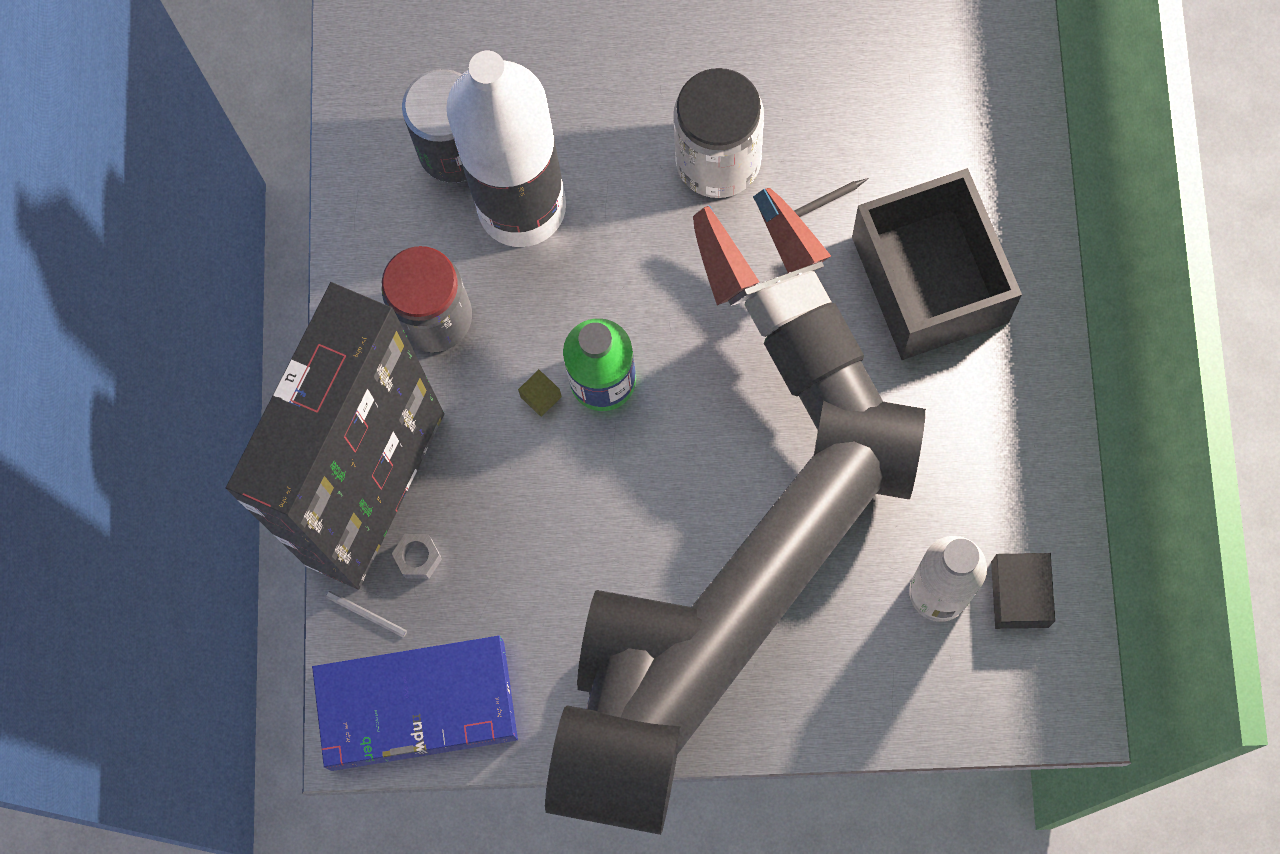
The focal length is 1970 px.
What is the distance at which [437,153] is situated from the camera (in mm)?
1875

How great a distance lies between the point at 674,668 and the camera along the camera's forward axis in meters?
1.57

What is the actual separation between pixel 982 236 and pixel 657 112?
352mm

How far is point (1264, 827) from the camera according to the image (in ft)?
8.32

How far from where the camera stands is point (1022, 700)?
179.5cm

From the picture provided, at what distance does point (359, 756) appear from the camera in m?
1.76

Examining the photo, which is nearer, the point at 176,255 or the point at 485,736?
the point at 485,736

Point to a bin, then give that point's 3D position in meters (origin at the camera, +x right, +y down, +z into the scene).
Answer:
(935, 263), at (0.287, -0.159, 1.906)

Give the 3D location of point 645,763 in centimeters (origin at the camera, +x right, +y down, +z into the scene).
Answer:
(0.4, 25.6, 149.8)

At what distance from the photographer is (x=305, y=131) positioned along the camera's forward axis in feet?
9.32

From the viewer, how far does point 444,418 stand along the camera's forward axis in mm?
1886

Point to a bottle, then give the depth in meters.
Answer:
[507,150], 1.704 meters

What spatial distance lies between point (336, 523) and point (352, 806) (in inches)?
39.63

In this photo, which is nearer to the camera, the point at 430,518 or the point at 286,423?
the point at 286,423

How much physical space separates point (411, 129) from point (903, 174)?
483mm

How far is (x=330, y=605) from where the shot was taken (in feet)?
6.04

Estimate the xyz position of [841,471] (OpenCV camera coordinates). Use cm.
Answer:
(17.6, 3.9, 171.4)

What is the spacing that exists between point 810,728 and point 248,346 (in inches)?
46.26

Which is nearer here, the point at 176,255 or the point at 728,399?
the point at 728,399
